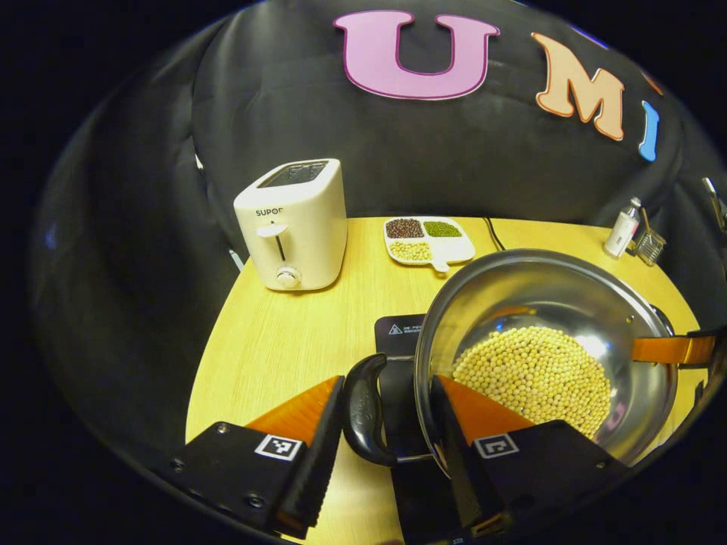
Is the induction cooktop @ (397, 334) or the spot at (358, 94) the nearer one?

the induction cooktop @ (397, 334)

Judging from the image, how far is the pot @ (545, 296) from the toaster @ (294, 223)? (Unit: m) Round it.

about 0.28 m

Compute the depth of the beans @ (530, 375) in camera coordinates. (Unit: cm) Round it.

about 15 cm

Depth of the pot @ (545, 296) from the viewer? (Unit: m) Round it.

about 0.19 m

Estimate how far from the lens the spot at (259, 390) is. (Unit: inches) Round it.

about 9 in

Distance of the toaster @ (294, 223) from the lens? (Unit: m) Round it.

about 0.26 m

